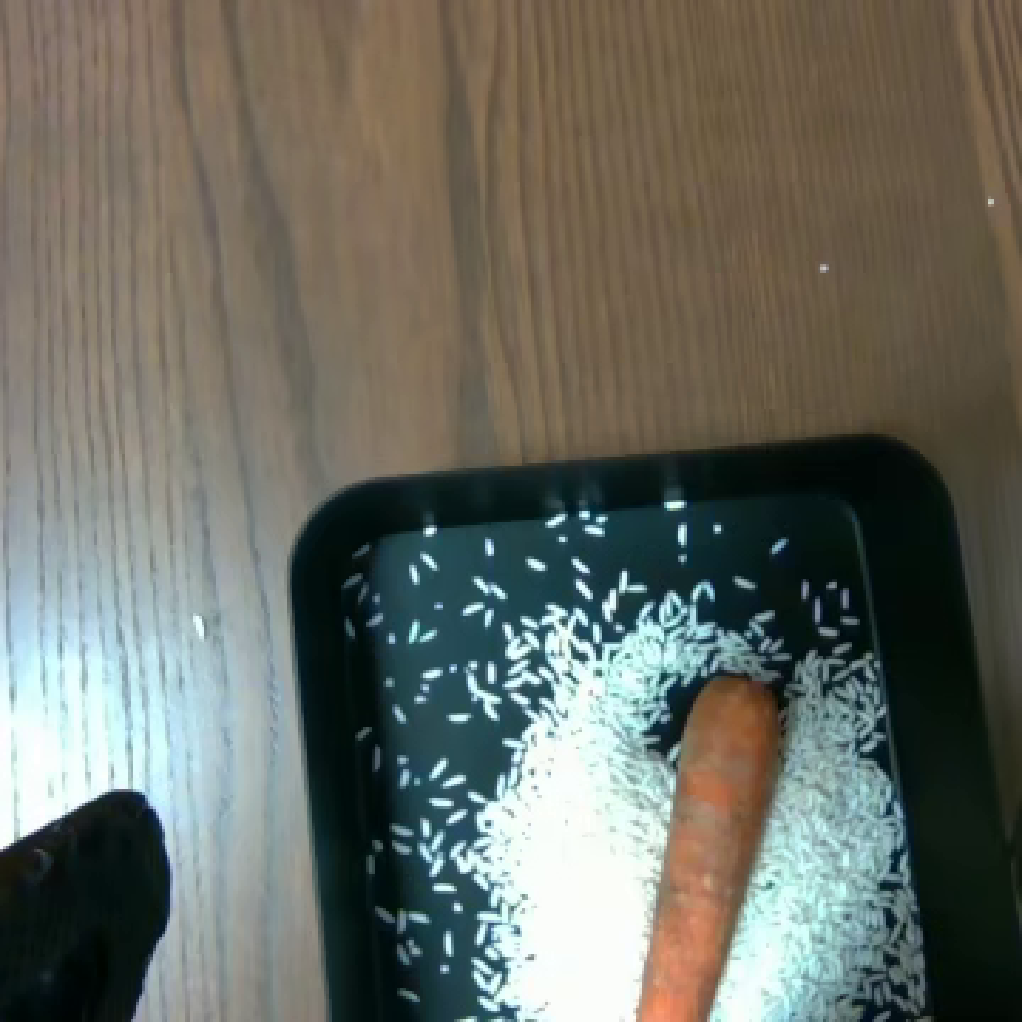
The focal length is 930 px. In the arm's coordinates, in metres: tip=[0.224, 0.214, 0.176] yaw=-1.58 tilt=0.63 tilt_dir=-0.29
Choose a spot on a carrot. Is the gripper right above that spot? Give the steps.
Carrot: pixel (733, 722)
Spot straight below the gripper: (455, 711)
Error right in the image ~ 0.078 m
Error up in the image ~ -0.001 m
Image right, in the arm's axes = (cos(yaw), sin(yaw)) = (cos(-1.58), sin(-1.58)) = (-0.009, -1.000)
Image up, in the arm's axes = (-sin(yaw), cos(yaw)) = (1.000, -0.009)
Move = error right * image right + error up * image up = 0.078 * (-0.009, -1.000) + (-0.001) * (1.000, -0.009) = (-0.002, -0.078) m
Goal = tip + move = (0.224, 0.214) + (-0.002, -0.078) = (0.222, 0.136) m
Length of the move = sqrt((-0.002)**2 + (-0.078)**2) = 0.078 m
Lined up (within 0.02 m)? 0.078 >= 0.02, so no
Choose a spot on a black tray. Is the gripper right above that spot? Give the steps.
Black tray: pixel (853, 495)
Spot straight below the gripper: (455, 711)
Error right in the image ~ 0.125 m
Error up in the image ~ 0.070 m
Image right, in the arm's axes = (cos(yaw), sin(yaw)) = (cos(-1.58), sin(-1.58)) = (-0.009, -1.000)
Image up, in the arm's axes = (-sin(yaw), cos(yaw)) = (1.000, -0.009)
Move = error right * image right + error up * image up = 0.125 * (-0.009, -1.000) + 0.070 * (1.000, -0.009) = (0.069, -0.126) m
Goal = tip + move = (0.224, 0.214) + (0.069, -0.126) = (0.293, 0.088) m
Length of the move = sqrt(0.069**2 + (-0.126)**2) = 0.144 m
Lined up (within 0.02 m)? 0.144 >= 0.02, so no
